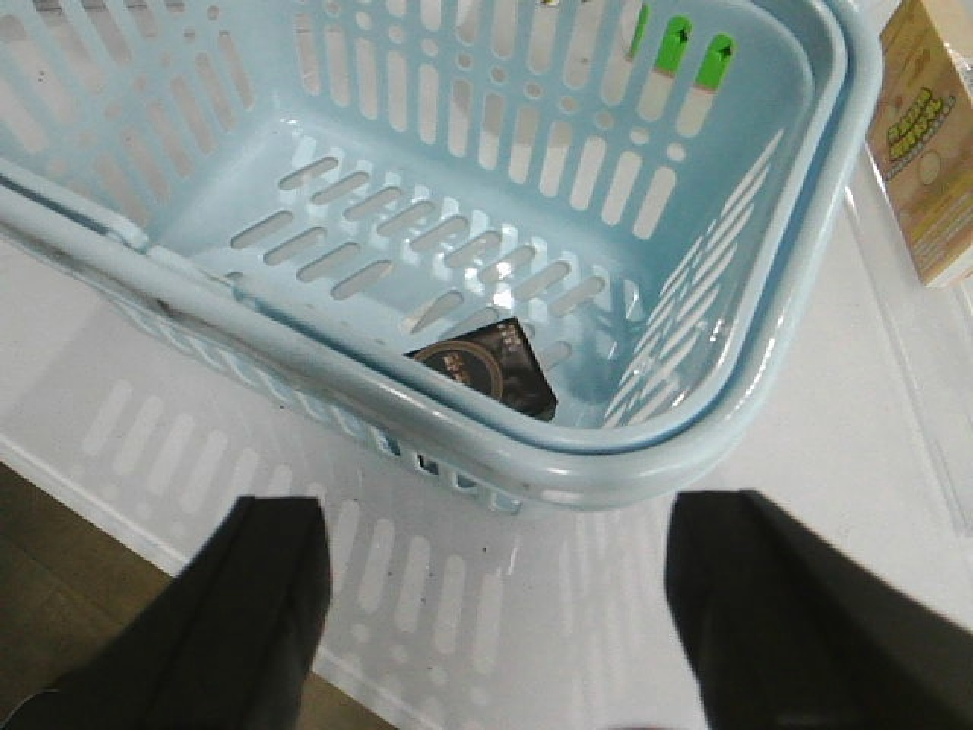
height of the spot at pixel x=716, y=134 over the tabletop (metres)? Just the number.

0.114

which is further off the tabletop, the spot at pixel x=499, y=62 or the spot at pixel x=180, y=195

spot at pixel x=499, y=62

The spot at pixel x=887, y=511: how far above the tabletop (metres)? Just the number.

0.000

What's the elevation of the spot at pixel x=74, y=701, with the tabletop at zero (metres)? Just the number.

0.284

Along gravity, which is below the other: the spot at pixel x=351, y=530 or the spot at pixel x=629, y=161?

spot at pixel x=351, y=530

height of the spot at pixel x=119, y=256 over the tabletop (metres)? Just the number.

0.186

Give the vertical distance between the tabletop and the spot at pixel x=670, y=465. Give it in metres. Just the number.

0.188

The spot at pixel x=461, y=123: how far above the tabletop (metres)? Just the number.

0.052

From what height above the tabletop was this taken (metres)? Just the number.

0.367

